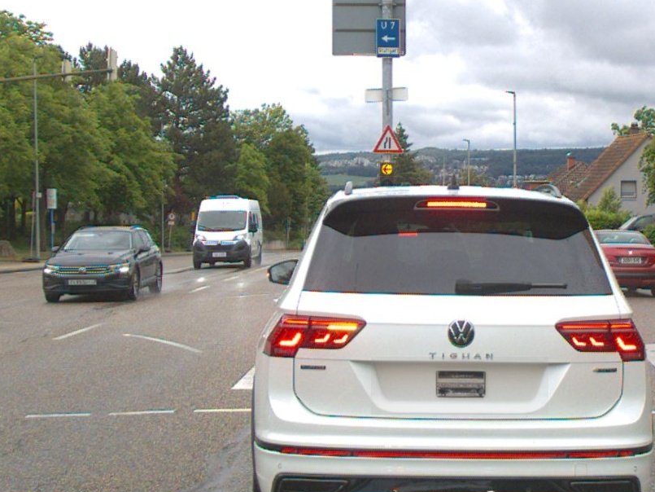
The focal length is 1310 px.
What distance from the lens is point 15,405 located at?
11.6m

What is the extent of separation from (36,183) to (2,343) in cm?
5070

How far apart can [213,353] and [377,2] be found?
2163 centimetres

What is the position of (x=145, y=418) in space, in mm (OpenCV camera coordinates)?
(-1407, 1276, 10420)

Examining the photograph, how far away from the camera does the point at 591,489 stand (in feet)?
16.9

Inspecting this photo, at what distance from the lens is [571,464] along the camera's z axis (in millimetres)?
5288

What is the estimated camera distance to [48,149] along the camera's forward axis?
64.5m

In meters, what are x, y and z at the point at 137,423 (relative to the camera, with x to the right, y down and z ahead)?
(-1.44, 1.29, 10.23)

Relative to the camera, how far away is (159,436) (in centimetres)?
962

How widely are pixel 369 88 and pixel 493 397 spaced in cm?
3048

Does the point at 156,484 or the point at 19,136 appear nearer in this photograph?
the point at 156,484

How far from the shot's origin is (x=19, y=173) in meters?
60.6

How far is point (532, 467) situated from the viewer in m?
5.27

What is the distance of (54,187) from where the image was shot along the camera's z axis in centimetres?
6950

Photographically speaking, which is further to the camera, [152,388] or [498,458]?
[152,388]

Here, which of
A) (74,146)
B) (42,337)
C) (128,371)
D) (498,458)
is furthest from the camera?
(74,146)

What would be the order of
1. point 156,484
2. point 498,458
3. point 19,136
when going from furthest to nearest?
point 19,136, point 156,484, point 498,458

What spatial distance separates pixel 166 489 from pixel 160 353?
8009 mm

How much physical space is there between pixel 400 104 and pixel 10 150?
1091 inches

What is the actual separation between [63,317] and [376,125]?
46.8 ft

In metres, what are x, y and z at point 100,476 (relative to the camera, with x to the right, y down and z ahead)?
(-1.34, 1.30, 7.98)

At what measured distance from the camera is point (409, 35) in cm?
3538

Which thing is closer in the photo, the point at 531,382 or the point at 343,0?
the point at 531,382
